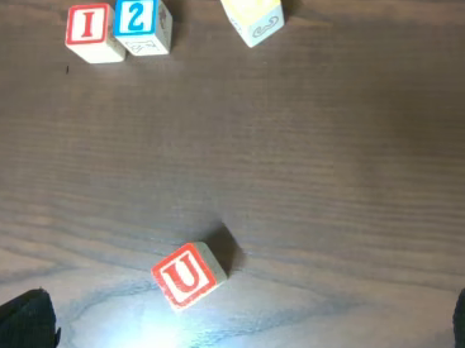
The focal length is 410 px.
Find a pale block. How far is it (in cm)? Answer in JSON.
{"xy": [143, 25], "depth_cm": 26.9}
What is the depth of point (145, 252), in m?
0.28
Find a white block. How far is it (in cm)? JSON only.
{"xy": [93, 43], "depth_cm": 27.6}
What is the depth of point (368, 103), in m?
0.27
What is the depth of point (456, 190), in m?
0.25
